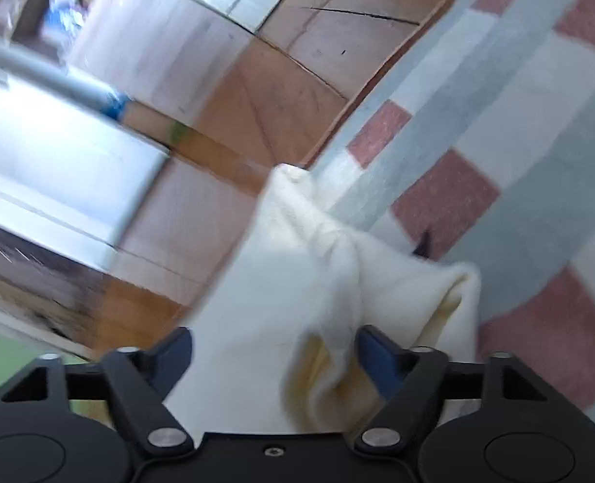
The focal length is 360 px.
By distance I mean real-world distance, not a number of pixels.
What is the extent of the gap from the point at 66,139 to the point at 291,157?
4.428 feet

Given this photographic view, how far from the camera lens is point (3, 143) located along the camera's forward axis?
4.182ft

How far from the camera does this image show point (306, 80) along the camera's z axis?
56.9 cm

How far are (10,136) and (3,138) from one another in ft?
0.170

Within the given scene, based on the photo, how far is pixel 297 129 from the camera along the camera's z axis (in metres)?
0.512

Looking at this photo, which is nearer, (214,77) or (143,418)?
(143,418)

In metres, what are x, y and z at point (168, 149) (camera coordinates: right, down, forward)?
(-0.536, -0.391, 1.439)

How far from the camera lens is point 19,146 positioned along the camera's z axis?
130.7 cm

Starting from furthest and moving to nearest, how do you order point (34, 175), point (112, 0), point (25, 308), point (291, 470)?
point (25, 308) → point (34, 175) → point (112, 0) → point (291, 470)

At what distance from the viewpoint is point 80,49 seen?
3.388ft

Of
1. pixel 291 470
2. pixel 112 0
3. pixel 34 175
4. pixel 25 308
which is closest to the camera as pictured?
pixel 291 470

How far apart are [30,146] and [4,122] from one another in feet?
0.617

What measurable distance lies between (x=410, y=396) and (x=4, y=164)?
200.0 cm

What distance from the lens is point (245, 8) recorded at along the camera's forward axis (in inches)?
42.46

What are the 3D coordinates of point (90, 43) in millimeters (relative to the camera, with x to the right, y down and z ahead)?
(-736, -736, 1029)

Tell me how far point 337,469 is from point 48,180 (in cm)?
188.2

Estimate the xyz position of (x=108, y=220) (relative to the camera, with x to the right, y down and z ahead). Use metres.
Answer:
(-0.938, -0.114, 1.649)

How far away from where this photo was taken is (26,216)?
5.170 feet

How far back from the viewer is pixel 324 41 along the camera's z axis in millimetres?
587

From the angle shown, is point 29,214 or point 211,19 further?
point 29,214

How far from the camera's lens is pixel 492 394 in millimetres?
66

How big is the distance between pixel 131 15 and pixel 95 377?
4.435ft

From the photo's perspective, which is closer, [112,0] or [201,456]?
[201,456]
